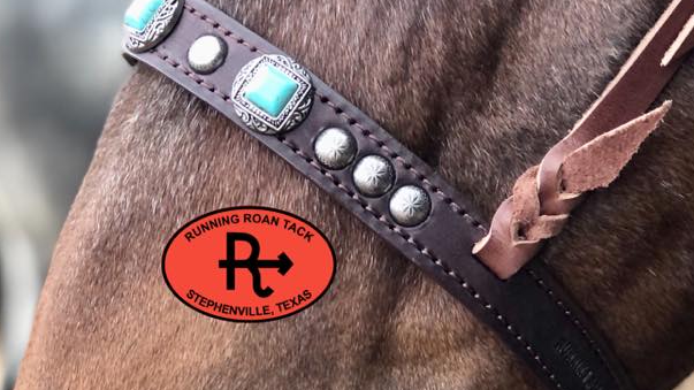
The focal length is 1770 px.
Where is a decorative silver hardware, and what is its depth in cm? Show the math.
Pixel: (272, 93)
Endpoints: (234, 107), (311, 81)
Size in the image = √((311 − 234)² + (107 − 81)²) = 81 px
Real size ≈ 2.9 cm
Distance = focal length × real size / size in the image = 1770 × 2.9 / 81 = 63.4 cm
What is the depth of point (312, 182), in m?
0.636
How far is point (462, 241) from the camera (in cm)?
63.8
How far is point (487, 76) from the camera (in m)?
0.642
